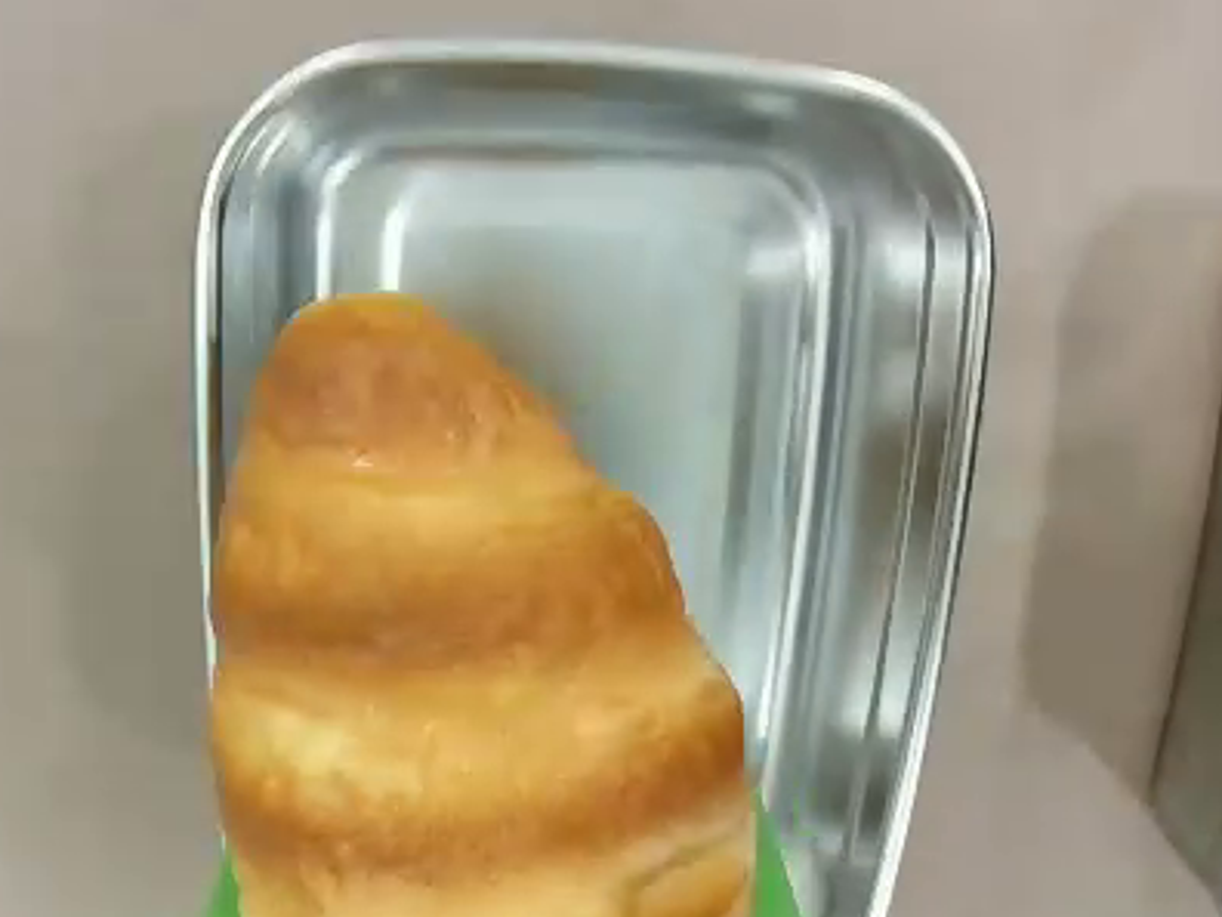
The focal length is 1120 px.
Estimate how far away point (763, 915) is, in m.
0.115
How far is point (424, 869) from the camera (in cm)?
9.2
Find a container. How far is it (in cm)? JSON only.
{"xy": [868, 486], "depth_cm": 20.8}
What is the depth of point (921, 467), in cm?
18.8
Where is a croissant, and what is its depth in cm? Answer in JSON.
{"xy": [473, 764], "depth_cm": 9.2}
